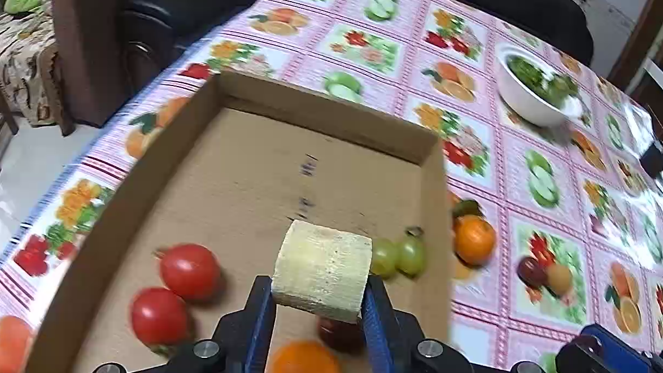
Prompt: Grasp planning: width of the pale yellow peeled fruit chunk at (323,275), in cm? Round it.
Response: 3 centimetres

Prompt: Which is nearer in depth, the cardboard tray at (334,114) or the pale yellow peeled fruit chunk at (323,275)?
Response: the pale yellow peeled fruit chunk

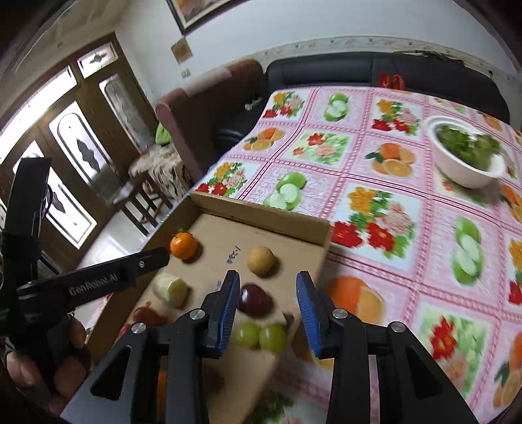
Prompt: Grasp planning: width of the tan fruit at (261,260), in cm? Round it.
Response: 3 centimetres

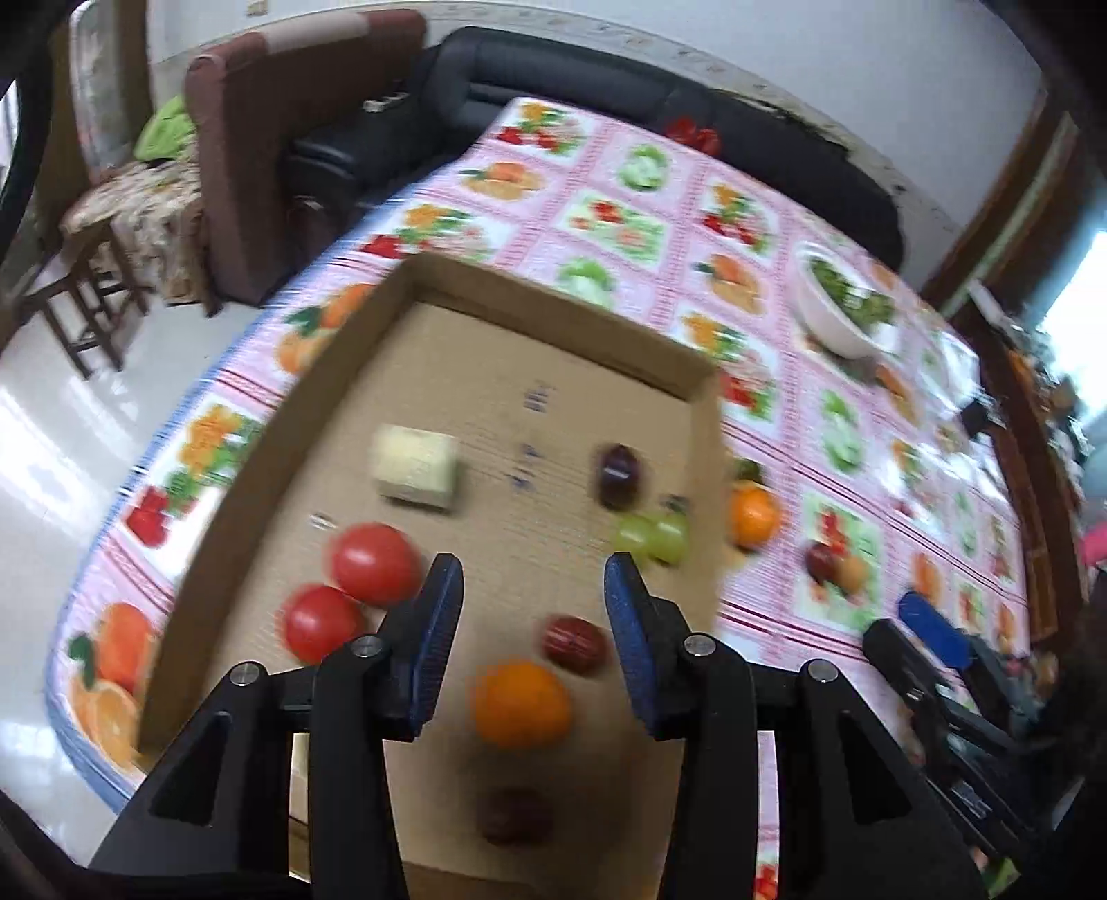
Prompt: Grasp planning: width of the pale yellow chunk at (415,465), in cm? Round it.
Response: 3 centimetres

